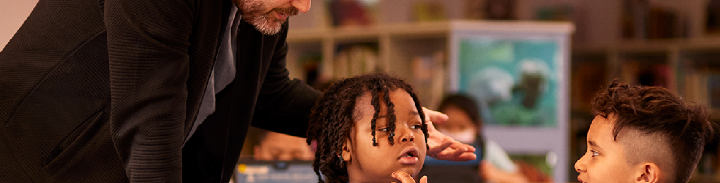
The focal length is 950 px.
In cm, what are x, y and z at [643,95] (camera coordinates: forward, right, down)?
(153, 46, 1)

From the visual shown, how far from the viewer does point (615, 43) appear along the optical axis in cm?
702

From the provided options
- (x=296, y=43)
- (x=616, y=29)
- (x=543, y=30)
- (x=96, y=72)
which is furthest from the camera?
(x=616, y=29)

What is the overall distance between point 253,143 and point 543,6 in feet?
14.1

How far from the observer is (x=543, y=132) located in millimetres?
5264

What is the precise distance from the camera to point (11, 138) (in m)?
1.65

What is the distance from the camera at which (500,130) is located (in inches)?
206

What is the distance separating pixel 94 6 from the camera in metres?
1.54

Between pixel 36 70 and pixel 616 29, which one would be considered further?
pixel 616 29

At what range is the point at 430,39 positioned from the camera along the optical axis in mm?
5579

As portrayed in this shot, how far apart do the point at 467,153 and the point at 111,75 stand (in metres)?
0.71

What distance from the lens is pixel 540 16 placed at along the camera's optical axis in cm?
755

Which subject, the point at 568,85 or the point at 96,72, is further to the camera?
the point at 568,85

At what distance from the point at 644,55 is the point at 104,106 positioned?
19.6 feet

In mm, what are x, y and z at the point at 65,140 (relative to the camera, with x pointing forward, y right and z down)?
(1618, -486, 80)

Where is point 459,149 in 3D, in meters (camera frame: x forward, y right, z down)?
(1.83, 0.19, 0.11)

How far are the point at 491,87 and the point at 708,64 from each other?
199 centimetres

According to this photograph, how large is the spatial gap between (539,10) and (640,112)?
6203 millimetres

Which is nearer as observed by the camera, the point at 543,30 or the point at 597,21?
the point at 543,30

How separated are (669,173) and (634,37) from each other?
232 inches

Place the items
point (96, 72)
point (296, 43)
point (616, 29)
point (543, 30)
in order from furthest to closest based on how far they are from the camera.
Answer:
point (616, 29), point (296, 43), point (543, 30), point (96, 72)

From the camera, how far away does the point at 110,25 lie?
4.71ft

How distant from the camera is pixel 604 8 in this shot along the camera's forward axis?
7.53m
